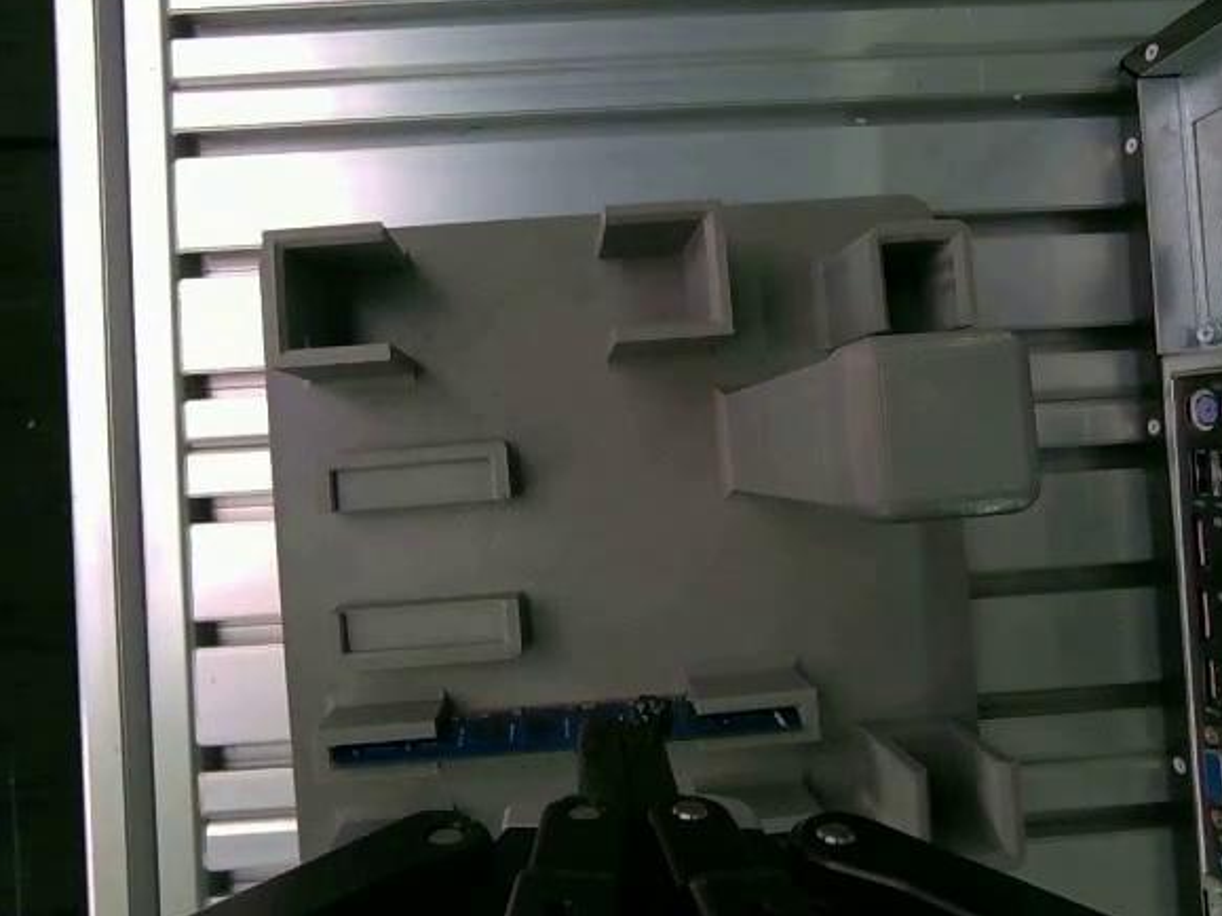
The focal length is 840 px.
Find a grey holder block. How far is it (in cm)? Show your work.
Position in the image: (902, 277)
Edges: (815, 293), (972, 268)
Apparent span = sqrt((972 - 815)^2 + (293 - 268)^2) = 159 px
Physical span ≈ 4.7 cm
Distance from the camera = focal length * physical span / apparent span = 840 * 4.7 / 159 = 24.8 cm
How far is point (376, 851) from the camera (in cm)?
10.2
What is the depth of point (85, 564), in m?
0.26
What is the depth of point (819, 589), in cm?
26.4
